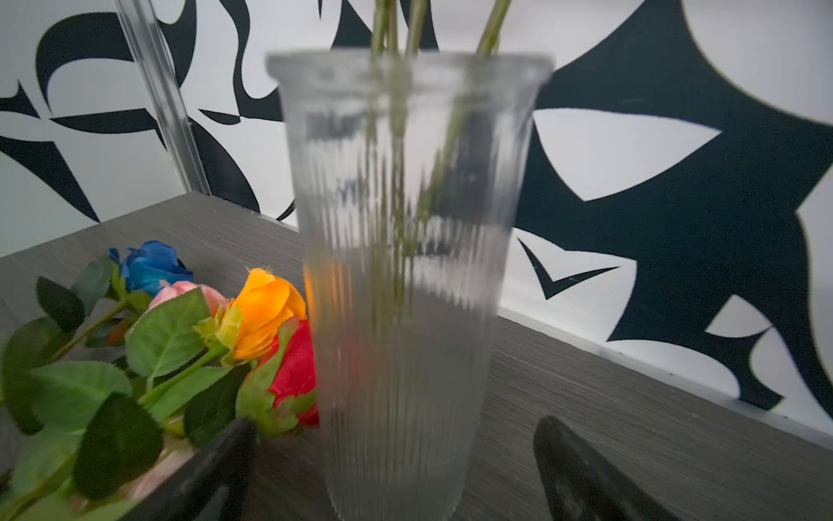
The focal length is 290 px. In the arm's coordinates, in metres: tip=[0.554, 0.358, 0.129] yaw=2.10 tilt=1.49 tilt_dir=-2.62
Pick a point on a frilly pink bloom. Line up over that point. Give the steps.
Frilly pink bloom: at (183, 286)
Going straight down, the gripper lands: below the image
Offset right in the image ~ -0.155 m
Offset up in the image ~ 0.121 m
Image right, in the arm's axes = (cos(yaw), sin(yaw)) = (cos(2.10), sin(2.10)) = (-0.505, 0.863)
Image up, in the arm's axes = (-sin(yaw), cos(yaw)) = (-0.863, -0.505)
Move = offset right * image right + offset up * image up = -0.155 * (-0.505, 0.863) + 0.121 * (-0.863, -0.505) = (-0.026, -0.195) m
Goal = tip + move = (0.554, 0.358) + (-0.026, -0.195) = (0.528, 0.163) m
Distance to move = sqrt((-0.026)**2 + (-0.195)**2) = 0.197 m
Already lined up (within 0.02 m)? 0.197 >= 0.02, so no
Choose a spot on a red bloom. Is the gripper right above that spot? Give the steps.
Red bloom: at (293, 382)
Going straight down, the gripper lands: below the image
Offset right in the image ~ -0.053 m
Offset up in the image ~ 0.044 m
Image right, in the arm's axes = (cos(yaw), sin(yaw)) = (cos(2.10), sin(2.10)) = (-0.505, 0.863)
Image up, in the arm's axes = (-sin(yaw), cos(yaw)) = (-0.863, -0.505)
Move = offset right * image right + offset up * image up = -0.053 * (-0.505, 0.863) + 0.044 * (-0.863, -0.505) = (-0.011, -0.068) m
Goal = tip + move = (0.554, 0.358) + (-0.011, -0.068) = (0.543, 0.290) m
Distance to move = sqrt((-0.011)**2 + (-0.068)**2) = 0.069 m
Lined up (within 0.02 m)? 0.069 >= 0.02, so no
